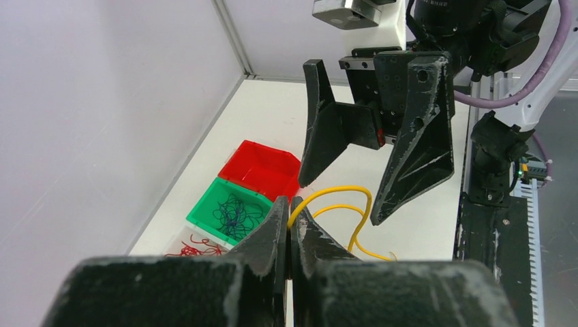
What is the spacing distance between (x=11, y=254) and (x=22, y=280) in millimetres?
59

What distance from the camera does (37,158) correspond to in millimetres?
547

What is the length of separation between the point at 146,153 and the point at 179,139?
0.380 ft

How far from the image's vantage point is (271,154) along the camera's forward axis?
72.3 centimetres

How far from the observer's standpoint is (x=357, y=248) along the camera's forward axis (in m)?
0.599

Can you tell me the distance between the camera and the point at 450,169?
0.233 metres

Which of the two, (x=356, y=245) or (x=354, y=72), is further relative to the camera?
(x=356, y=245)

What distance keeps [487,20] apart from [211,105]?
2.697 ft

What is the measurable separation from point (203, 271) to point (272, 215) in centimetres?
8.1

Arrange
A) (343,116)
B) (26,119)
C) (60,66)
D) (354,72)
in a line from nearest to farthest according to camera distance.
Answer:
1. (354,72)
2. (343,116)
3. (26,119)
4. (60,66)

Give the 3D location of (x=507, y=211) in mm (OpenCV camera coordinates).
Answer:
(414, 91, 567)

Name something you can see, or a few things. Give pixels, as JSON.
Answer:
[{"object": "cable", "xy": [332, 189]}]

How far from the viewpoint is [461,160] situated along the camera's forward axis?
2.155ft

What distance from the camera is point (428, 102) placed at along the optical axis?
19.8 cm

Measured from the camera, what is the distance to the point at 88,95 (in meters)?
0.611

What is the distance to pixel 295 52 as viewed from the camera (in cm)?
95.4

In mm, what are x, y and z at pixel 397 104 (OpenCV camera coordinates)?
(86, -50, 243)

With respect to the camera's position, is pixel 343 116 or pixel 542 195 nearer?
pixel 343 116
